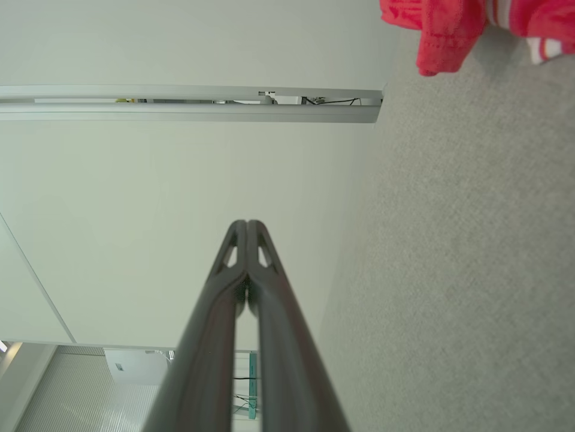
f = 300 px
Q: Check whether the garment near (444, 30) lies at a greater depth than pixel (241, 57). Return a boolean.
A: False
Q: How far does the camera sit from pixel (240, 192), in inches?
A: Approximately 30.1 in.
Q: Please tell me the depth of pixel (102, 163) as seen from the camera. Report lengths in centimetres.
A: The depth is 69.2 cm.
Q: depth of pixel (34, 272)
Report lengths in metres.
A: 0.913 m from the camera.
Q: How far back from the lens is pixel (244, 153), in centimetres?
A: About 70.2 cm from the camera.
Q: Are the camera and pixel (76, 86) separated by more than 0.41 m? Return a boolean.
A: True
